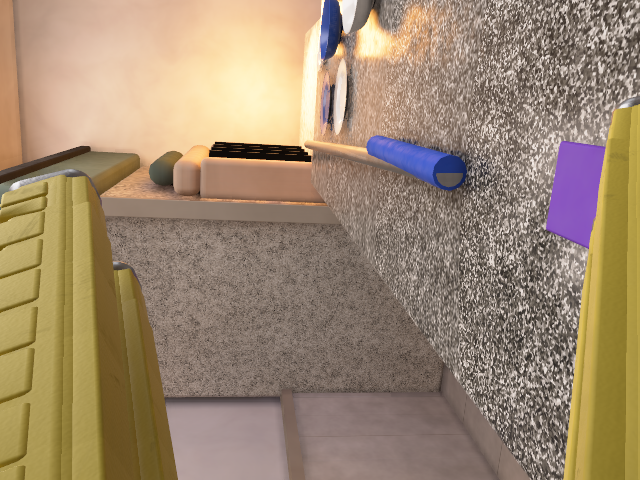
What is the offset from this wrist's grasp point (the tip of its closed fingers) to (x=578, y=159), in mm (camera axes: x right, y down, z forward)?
(256, -74, 427)

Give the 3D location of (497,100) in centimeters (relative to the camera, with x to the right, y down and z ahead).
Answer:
(24.6, -19.3, 78.1)

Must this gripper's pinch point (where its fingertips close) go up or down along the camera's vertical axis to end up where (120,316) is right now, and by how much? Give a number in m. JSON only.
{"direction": "down", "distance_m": 0.027}

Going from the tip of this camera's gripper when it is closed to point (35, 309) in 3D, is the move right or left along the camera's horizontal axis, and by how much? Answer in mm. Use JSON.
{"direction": "left", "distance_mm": 56}

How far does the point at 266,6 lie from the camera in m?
4.410

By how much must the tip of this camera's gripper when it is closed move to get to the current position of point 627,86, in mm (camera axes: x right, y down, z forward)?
(274, -132, 369)

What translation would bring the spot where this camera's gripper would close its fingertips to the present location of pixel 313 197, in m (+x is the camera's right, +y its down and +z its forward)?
(-0.047, -0.252, 3.310)

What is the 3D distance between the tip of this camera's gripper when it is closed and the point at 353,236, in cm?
161.1

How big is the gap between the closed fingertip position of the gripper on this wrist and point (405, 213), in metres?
1.072

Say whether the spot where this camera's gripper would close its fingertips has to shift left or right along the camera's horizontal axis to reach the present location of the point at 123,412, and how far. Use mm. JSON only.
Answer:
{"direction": "left", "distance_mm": 38}

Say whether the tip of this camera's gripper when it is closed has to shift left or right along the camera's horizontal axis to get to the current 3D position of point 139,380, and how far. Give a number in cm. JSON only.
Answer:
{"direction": "left", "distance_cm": 4.6}

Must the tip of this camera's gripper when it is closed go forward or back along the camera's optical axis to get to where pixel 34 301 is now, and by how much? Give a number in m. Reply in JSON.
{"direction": "back", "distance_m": 0.048}

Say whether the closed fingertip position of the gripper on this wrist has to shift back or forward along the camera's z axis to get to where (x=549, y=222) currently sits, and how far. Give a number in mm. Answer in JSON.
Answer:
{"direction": "forward", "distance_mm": 477}

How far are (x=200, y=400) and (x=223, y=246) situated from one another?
968 mm

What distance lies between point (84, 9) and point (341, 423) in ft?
11.584

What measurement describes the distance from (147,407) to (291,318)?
10.414 feet

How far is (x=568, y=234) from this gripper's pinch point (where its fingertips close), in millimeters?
507

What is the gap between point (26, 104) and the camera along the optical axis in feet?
14.326

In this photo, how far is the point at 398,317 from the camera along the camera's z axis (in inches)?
131.63

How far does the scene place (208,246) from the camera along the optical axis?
10.149 feet
